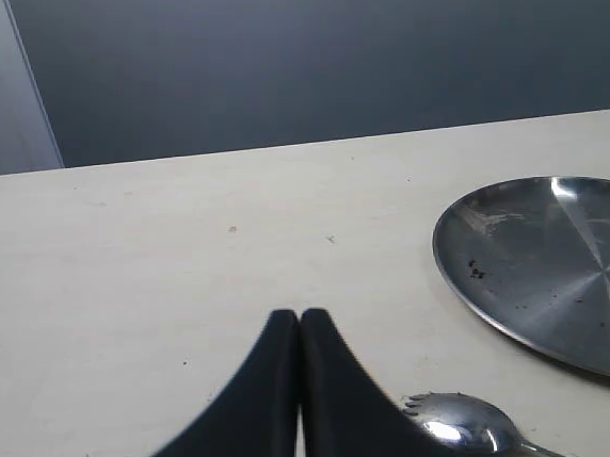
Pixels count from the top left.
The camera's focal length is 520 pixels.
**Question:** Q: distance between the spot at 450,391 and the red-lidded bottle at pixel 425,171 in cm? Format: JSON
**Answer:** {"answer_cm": null}

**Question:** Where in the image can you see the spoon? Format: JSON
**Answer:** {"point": [468, 423]}

